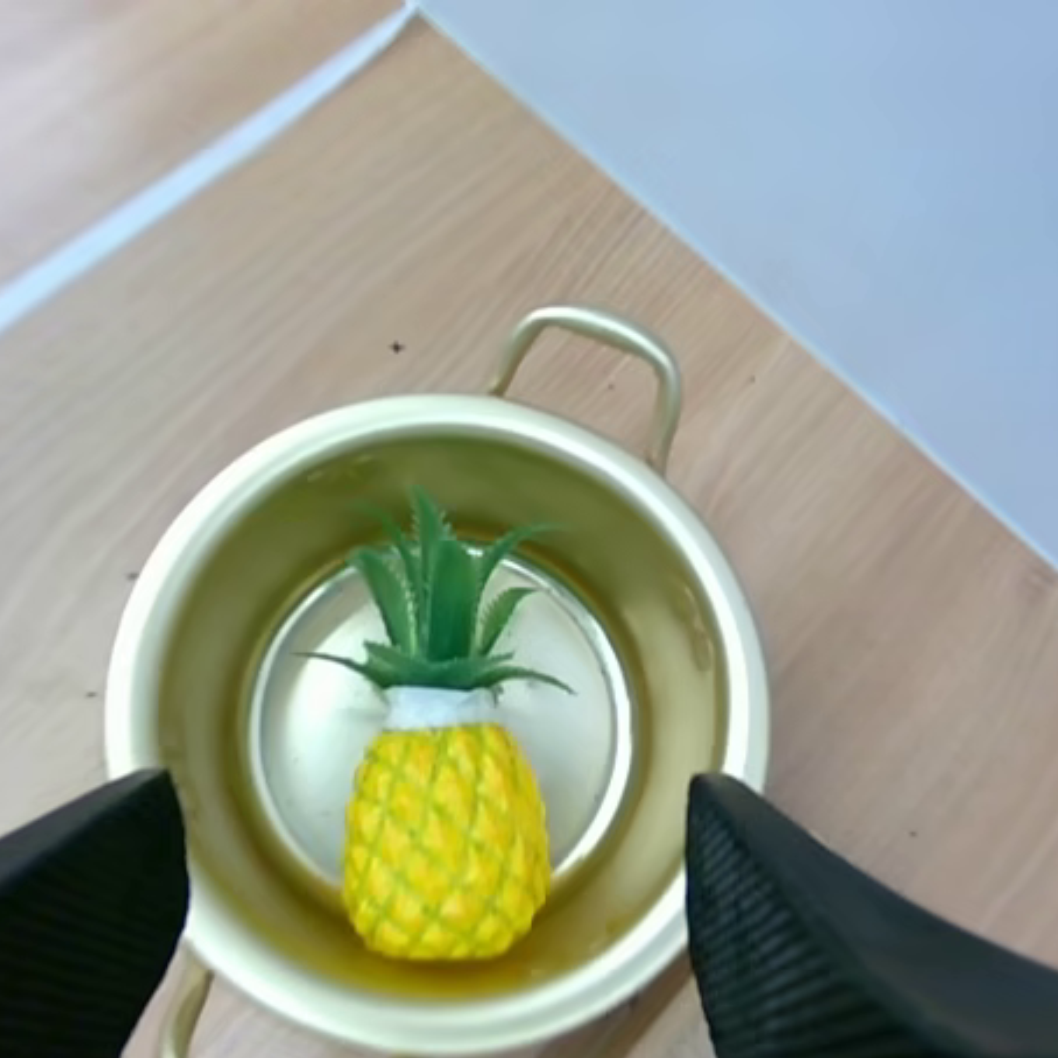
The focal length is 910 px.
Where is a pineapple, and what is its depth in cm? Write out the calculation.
Pixel: (446, 816)
Edges: (423, 491), (471, 957)
Apparent span = √((471 - 423)² + (957 - 491)²) = 468 px
True span ≈ 12.4 cm
Depth = focal length · true span / apparent span = 910 · 12.4 / 468 = 24.1 cm
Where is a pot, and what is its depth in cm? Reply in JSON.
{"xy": [259, 728], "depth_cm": 27.8}
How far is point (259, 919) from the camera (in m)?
0.215
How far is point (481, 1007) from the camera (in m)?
0.207
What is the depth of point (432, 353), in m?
0.331
